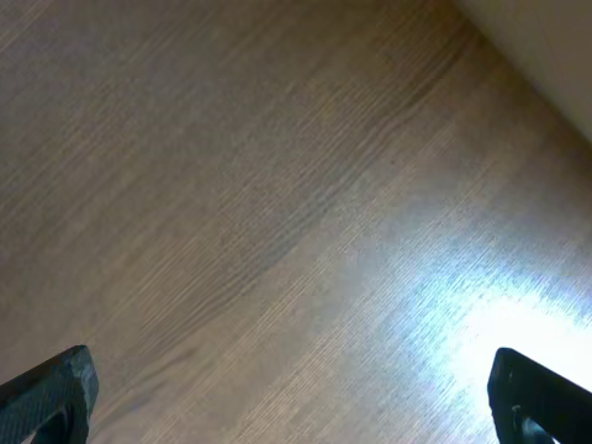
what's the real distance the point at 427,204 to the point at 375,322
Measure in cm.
It comes to 11.2 cm.
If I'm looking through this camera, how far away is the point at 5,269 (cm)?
31.1 cm, roughly.
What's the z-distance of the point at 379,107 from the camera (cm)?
It's roughly 34.6 cm from the lens.
